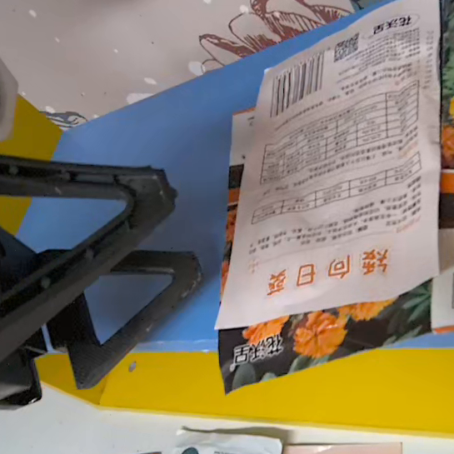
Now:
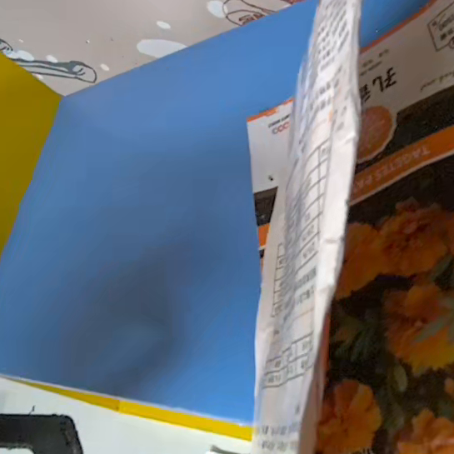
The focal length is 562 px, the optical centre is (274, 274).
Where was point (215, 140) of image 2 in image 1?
[191, 148]
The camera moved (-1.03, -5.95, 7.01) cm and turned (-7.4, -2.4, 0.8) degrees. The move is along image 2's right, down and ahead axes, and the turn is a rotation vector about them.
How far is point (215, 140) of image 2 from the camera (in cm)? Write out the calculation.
In image 1: (191, 148)
Lens distortion: small, but non-square pixels can throw off triangulation
Estimated depth ≈ 29.0 cm
